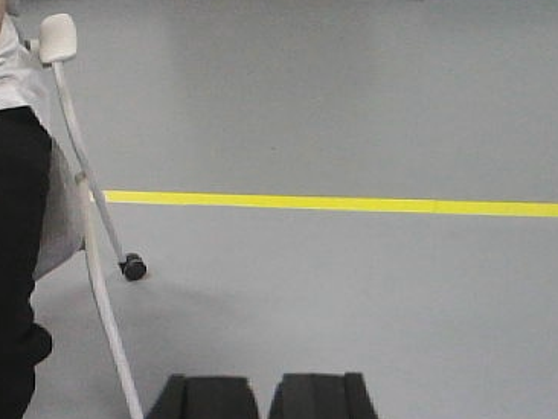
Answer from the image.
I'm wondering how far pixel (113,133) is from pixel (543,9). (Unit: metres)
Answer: 1.6m.
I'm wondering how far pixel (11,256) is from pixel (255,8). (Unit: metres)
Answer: 2.4m.
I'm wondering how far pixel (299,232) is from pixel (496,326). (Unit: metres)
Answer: 0.5m.
